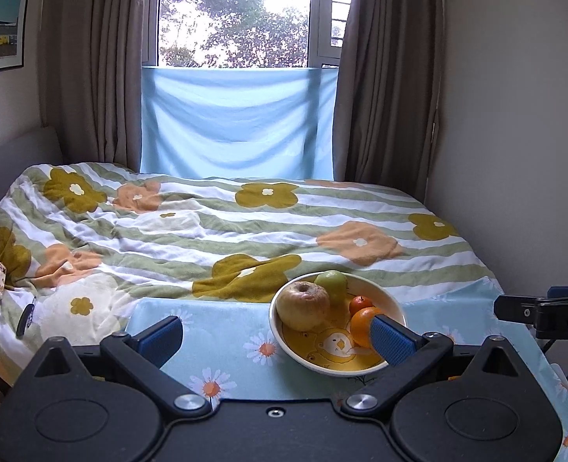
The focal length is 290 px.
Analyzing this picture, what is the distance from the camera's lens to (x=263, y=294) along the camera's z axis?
730mm

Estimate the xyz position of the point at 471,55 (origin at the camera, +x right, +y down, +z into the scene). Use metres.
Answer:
(0.888, -0.849, 0.980)

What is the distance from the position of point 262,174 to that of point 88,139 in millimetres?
1053

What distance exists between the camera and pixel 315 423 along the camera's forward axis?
2.11 inches

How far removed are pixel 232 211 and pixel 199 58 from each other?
3.216ft

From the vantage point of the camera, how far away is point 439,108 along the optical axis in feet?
4.35

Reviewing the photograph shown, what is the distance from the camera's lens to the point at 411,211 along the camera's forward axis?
1.26m

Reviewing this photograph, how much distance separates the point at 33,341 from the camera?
1.646ft

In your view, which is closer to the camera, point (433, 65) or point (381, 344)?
point (381, 344)

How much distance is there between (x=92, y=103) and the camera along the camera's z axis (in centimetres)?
123.6

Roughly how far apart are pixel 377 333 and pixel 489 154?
4.145ft

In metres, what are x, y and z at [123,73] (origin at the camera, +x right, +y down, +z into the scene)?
(-0.839, -0.858, 1.219)

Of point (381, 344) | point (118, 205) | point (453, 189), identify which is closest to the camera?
point (381, 344)

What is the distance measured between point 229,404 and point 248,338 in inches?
13.95

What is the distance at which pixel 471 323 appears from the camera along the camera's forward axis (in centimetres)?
42.5

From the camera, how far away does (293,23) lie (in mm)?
1344

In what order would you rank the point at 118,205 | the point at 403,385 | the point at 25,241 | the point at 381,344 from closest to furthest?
1. the point at 403,385
2. the point at 381,344
3. the point at 25,241
4. the point at 118,205

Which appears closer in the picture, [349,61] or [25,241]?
[25,241]

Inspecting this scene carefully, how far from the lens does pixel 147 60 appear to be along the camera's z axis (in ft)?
4.38

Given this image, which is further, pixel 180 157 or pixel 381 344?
pixel 180 157

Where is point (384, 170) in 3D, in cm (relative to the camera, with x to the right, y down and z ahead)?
(57.0, -34.8, 156.3)

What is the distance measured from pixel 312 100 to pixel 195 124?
67.8cm

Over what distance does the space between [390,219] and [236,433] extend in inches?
47.55
